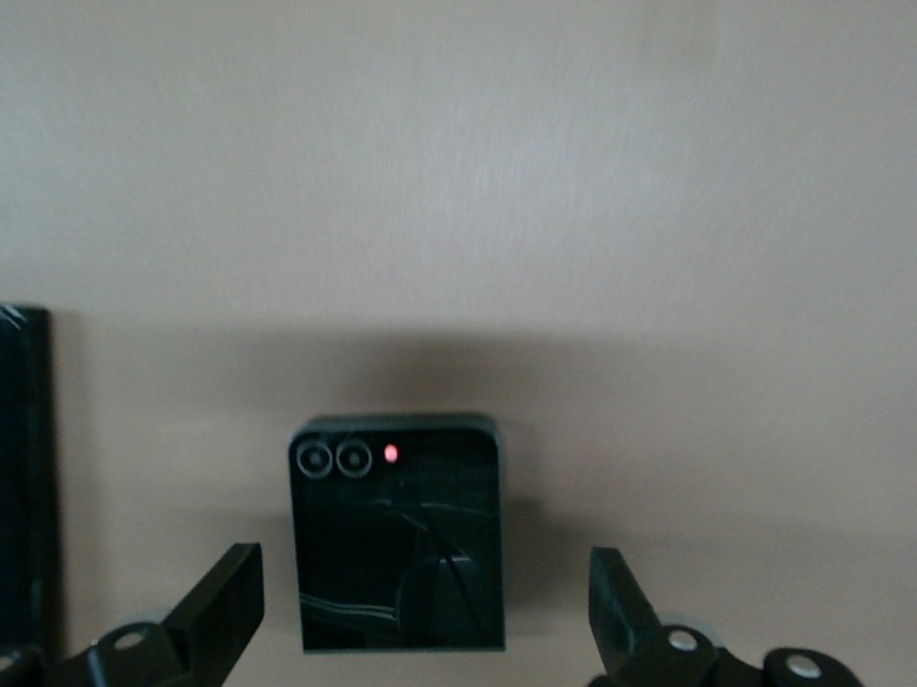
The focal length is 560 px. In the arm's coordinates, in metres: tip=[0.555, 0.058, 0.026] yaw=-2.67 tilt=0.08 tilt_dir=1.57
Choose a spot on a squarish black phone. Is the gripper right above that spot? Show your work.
Squarish black phone: at (400, 533)
Where the gripper would land: (433, 532)
Offset right in the image: about -0.010 m
Offset up in the image: about 0.000 m
Image right, in the arm's axes = (cos(yaw), sin(yaw)) = (cos(-2.67), sin(-2.67)) = (-0.891, -0.454)
Image up, in the arm's axes = (-sin(yaw), cos(yaw)) = (0.454, -0.891)
Move = offset right * image right + offset up * image up = -0.010 * (-0.891, -0.454) + 0.000 * (0.454, -0.891) = (0.009, 0.005) m
Goal = tip + move = (0.555, 0.058) + (0.009, 0.005) = (0.564, 0.063) m
Distance to move = sqrt(0.009^2 + 0.005^2) = 0.010 m
Lined up (within 0.02 m)? 0.010 < 0.02, so yes
